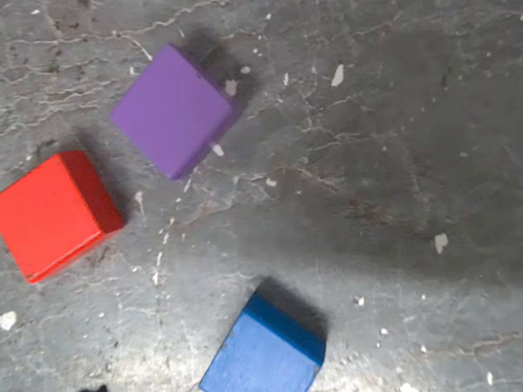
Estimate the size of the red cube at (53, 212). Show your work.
Physical span ≈ 3.0 cm
Edges: (28, 173), (81, 255)
Span in pixels = √((81 - 28)² + (255 - 173)²) = 98 px
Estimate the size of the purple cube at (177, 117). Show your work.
Physical span ≈ 3.0 cm
Edges: (136, 80), (209, 146)
Span in pixels = √((209 - 136)² + (146 - 80)²) = 98 px
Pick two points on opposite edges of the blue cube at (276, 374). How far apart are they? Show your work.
Physical span ≈ 2.9 cm
Edges: (223, 343), (306, 391)
Span in pixels = √((306 - 223)² + (391 - 343)²) = 96 px
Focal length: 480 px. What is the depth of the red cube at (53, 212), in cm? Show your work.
Distance = focal length · physical span / span in pixels = 480 · 3.0 / 98 = 14.7 cm
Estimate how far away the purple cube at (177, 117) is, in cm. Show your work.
Distance = focal length · physical span / span in pixels = 480 · 3.0 / 98 = 14.7 cm
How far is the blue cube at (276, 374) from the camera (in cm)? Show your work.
Distance = focal length · physical span / span in pixels = 480 · 2.9 / 96 = 14.5 cm
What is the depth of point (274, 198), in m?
0.162
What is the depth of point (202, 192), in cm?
16.4
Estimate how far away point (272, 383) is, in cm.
14.8
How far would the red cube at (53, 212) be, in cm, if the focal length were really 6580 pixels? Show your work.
Distance = focal length · physical span / span in pixels = 6580 · 3.0 / 98 = 201.4 cm
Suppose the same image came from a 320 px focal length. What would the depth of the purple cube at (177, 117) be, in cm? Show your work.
Distance = focal length · physical span / span in pixels = 320 · 3.0 / 98 = 9.8 cm
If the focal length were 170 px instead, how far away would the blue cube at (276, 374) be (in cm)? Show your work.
Distance = focal length · physical span / span in pixels = 170 · 2.9 / 96 = 5.1 cm
